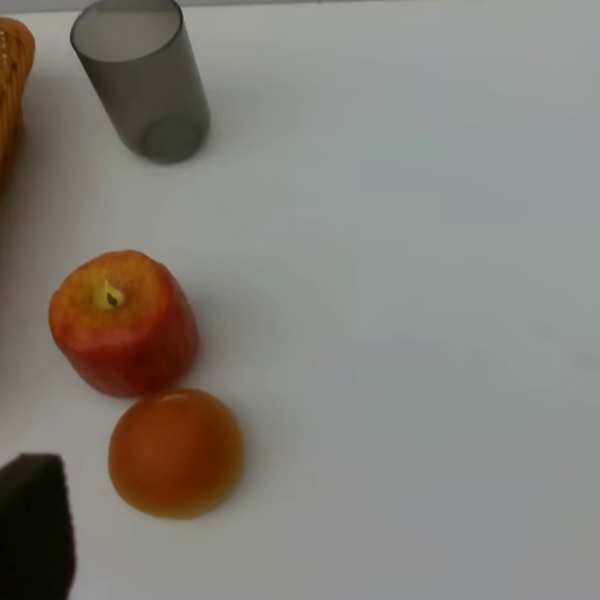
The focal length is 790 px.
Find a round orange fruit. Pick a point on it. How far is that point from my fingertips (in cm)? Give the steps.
Where the fingertips would meet: pixel (386, 492), depth ≈ 12.0 cm
Round orange fruit: pixel (176, 444), depth ≈ 38.0 cm
Ahead = object depth − fingertip depth = 38.0 − 12.0 = 26.0 cm
Right of the fingertips ≈ -9.0 cm
Down from the fingertips ≈ 4.4 cm
Distance = √(ahead² + right² + down²) = √(26.0² + (-9.0)² + 4.4²) = 27.9 cm
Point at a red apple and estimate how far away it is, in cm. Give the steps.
Pixel: (120, 315)
Edges: (73, 365), (179, 287)
Size in pixels = √((179 − 73)² + (365 − 287)²) = 132 px
Real size ≈ 6.5 cm
Distance = focal length × real size ÷ size in pixels = 790 × 6.5 ÷ 132 = 38.9 cm
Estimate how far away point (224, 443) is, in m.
0.394
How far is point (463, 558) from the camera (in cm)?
38.4
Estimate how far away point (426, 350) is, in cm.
44.7
